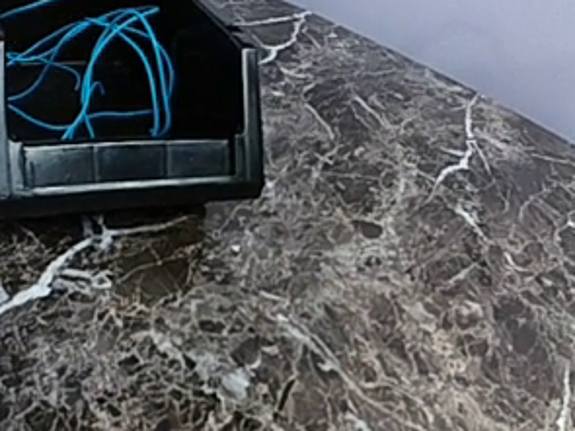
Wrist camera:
point <230, 65> depth (cm): 29
point <127, 114> depth beyond point <445, 352> (cm): 7
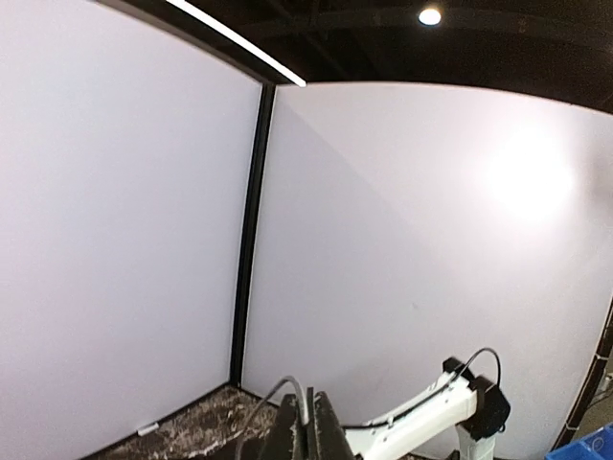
point <374, 76> depth (cm): 356
point <507, 18> depth beyond point <272, 283> (cm): 82
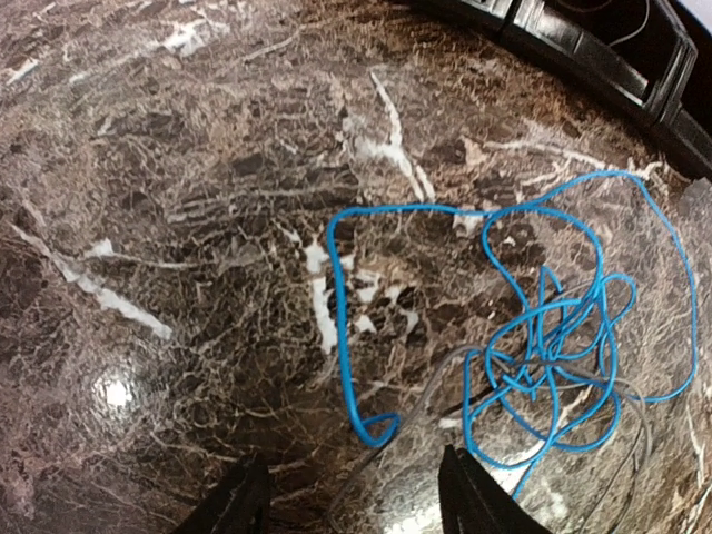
point <115, 186> depth (cm): 13
